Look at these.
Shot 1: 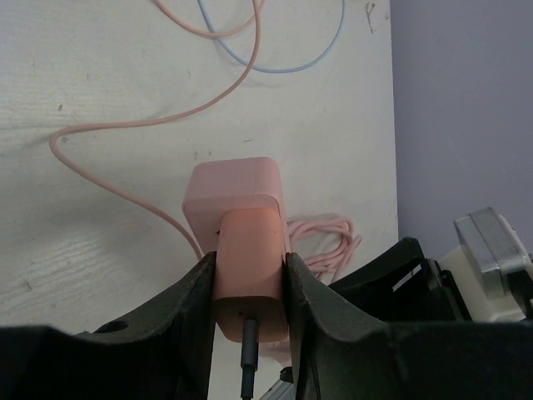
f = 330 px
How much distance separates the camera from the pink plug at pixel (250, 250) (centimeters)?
about 12.4 cm
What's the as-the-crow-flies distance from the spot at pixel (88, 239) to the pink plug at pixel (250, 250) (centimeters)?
about 13.8 cm
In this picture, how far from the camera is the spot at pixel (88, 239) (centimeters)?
about 20.8 cm
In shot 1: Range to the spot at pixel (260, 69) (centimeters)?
about 32.2 cm
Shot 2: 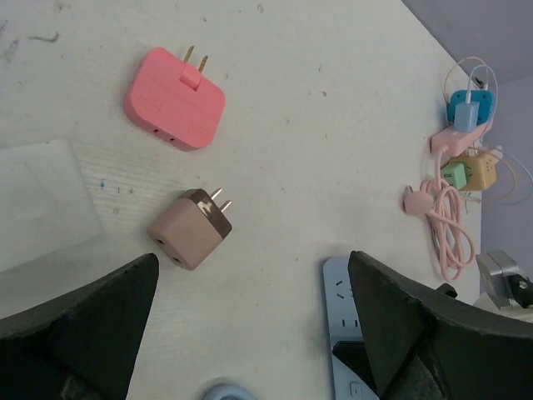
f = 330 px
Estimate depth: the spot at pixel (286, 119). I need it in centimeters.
about 31.9 cm
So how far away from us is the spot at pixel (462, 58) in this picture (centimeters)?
about 65.4 cm
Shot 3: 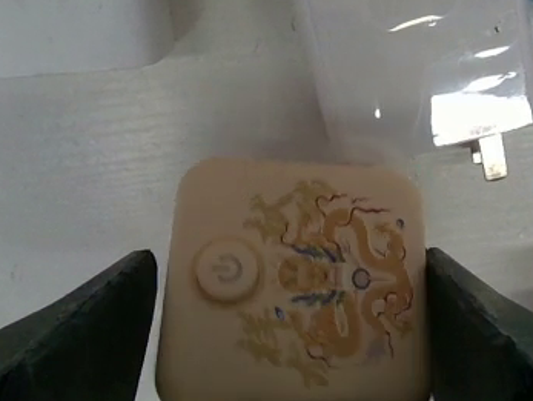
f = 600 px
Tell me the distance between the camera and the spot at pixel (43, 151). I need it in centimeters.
about 18.4 cm
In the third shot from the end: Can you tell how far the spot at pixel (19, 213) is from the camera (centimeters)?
about 17.9 cm
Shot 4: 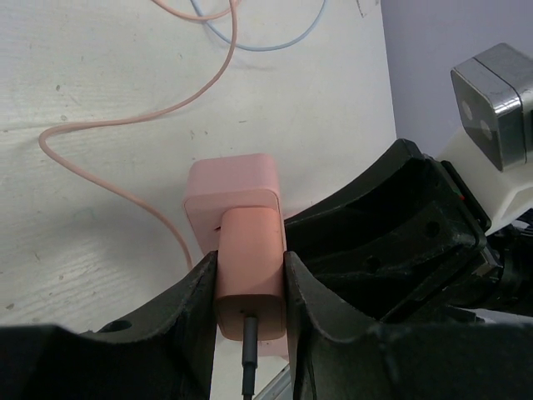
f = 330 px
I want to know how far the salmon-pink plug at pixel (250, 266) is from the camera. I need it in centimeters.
about 12.0 cm
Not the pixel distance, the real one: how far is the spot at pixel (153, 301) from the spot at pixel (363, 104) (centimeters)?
about 49.9 cm
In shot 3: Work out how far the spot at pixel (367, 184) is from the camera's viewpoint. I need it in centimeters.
about 12.7 cm
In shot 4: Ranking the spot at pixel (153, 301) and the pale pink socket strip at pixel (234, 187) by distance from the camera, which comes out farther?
the pale pink socket strip at pixel (234, 187)
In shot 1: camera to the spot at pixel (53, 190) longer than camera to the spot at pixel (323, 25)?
no
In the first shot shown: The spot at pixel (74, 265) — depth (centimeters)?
about 20.2 cm
